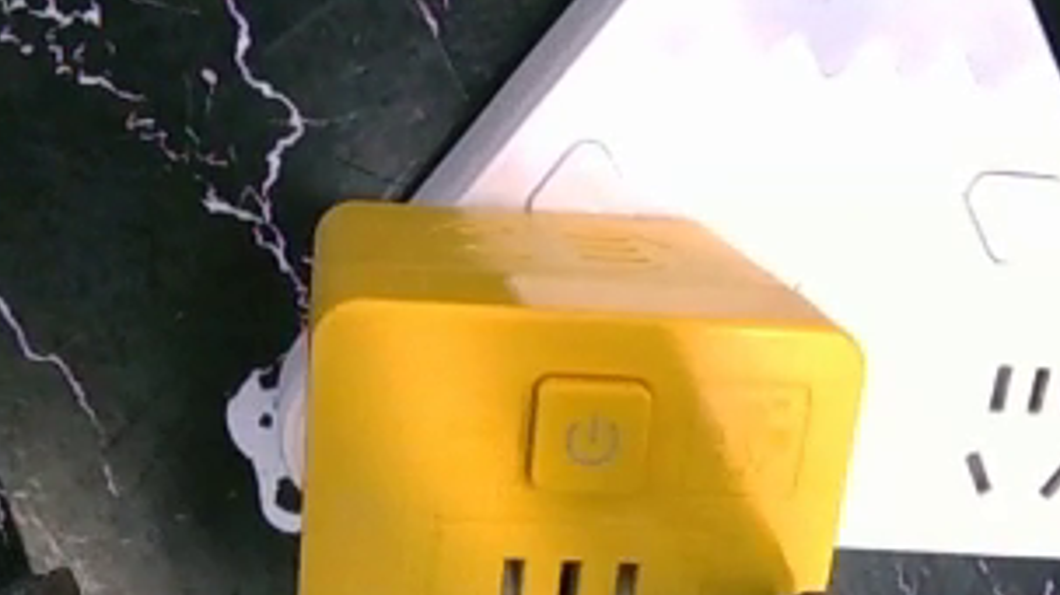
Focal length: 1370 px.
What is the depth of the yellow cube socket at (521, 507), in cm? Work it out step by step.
True span: about 5.8 cm
Edges: (307, 497), (835, 524)
Span in the image = sqrt((835 - 307)^2 + (524 - 497)^2) = 529 px
Distance = focal length * true span / span in the image = 1370 * 5.8 / 529 = 15.0 cm
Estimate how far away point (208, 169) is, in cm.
23.0
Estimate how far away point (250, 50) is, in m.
0.23
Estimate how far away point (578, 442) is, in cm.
14.4
